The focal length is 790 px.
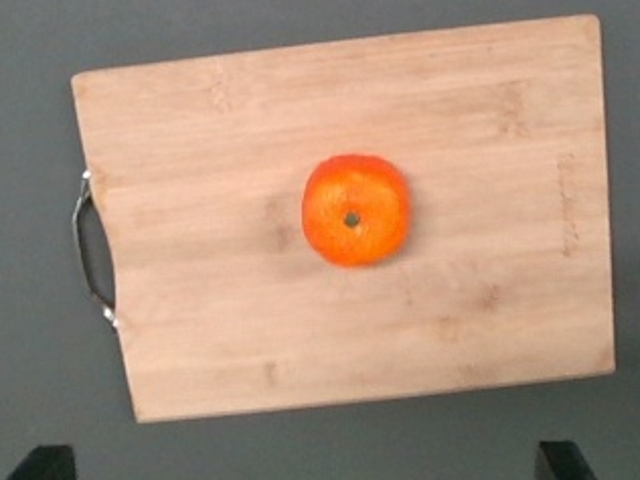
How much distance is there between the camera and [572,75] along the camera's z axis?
0.476m

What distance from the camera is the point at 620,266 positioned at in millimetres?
519

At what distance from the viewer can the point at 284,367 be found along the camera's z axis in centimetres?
53.6

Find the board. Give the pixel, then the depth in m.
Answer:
(312, 341), 0.530 m

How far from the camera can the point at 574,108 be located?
48.1 centimetres

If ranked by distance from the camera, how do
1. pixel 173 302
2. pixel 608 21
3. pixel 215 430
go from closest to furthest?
pixel 608 21
pixel 173 302
pixel 215 430

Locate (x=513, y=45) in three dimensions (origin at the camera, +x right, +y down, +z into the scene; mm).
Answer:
(120, -120, 474)

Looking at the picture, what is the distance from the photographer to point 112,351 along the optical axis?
550 mm

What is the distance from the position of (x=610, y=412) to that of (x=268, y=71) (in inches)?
13.04

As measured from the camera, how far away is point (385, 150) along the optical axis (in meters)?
0.495

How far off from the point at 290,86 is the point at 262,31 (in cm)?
4.0

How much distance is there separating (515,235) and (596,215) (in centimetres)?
5.4

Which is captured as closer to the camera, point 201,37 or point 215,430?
point 201,37

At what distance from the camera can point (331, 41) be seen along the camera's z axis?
480mm

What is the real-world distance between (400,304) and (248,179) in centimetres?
12.9

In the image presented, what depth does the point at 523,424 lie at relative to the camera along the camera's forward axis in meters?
0.550

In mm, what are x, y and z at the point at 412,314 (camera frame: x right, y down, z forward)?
(62, 49, 523)

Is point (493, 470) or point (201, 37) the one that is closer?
point (201, 37)
